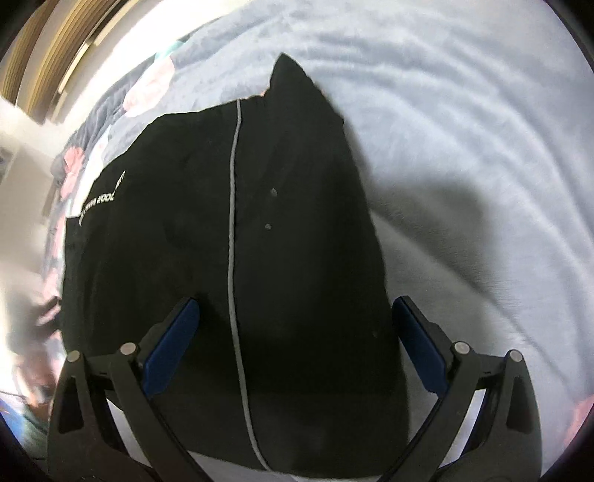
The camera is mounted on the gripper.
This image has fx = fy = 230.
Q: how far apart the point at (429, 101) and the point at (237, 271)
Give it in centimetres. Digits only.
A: 21.0
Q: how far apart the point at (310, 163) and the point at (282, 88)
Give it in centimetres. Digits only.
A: 9.3
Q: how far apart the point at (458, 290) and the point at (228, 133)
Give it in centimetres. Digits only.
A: 20.7
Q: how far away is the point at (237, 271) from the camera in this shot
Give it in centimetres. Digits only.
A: 12.6
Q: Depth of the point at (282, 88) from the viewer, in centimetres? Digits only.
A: 16.9
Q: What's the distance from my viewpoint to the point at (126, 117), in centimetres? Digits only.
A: 41.0
